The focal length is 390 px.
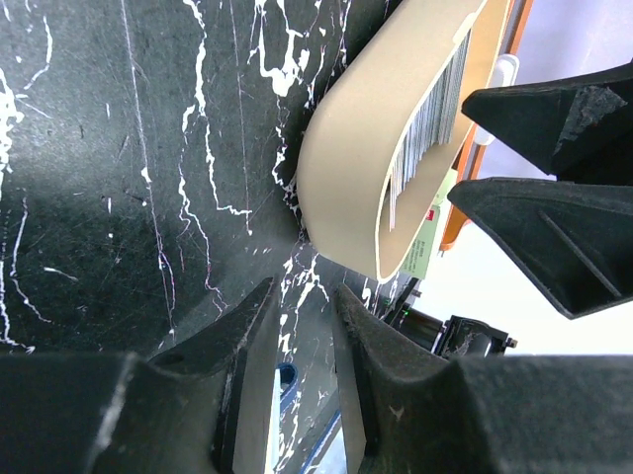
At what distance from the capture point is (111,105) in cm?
8.8

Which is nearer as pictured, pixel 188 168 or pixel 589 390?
pixel 589 390

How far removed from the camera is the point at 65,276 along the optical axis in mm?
93

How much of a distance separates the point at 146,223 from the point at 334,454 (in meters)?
0.508

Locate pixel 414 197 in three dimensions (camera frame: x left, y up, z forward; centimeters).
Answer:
(-6.6, 2.7, 24.1)

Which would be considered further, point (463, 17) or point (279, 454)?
point (279, 454)

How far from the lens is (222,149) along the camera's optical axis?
0.125m

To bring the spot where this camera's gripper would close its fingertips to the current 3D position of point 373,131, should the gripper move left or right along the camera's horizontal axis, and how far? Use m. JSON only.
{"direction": "right", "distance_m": 0.025}

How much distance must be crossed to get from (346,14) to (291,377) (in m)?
0.189

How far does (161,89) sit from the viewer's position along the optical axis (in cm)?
9.8

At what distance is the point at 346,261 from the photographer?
0.182m

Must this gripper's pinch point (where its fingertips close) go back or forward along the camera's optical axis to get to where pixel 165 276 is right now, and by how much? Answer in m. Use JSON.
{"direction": "back", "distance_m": 0.027}

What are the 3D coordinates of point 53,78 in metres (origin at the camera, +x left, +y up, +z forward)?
(0.050, 0.032, 0.076)

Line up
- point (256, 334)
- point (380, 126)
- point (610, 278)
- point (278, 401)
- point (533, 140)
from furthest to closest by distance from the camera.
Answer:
point (533, 140) → point (278, 401) → point (610, 278) → point (380, 126) → point (256, 334)

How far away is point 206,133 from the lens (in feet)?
0.382

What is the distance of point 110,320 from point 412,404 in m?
0.095

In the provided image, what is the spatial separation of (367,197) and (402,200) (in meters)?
0.104

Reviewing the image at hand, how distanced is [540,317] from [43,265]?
0.836 meters

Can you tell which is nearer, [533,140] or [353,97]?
[353,97]

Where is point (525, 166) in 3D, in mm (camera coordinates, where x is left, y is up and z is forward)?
(-348, 118, 619)

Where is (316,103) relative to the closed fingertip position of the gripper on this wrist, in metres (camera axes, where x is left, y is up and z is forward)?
(-0.005, 0.078, 0.017)

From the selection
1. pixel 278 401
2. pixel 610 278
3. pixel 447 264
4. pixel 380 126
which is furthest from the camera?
pixel 447 264

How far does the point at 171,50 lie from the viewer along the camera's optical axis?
96 millimetres

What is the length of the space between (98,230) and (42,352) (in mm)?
33

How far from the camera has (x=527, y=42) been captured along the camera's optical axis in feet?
1.784

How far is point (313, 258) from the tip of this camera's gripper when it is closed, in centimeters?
7.4

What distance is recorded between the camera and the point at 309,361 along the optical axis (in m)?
0.284
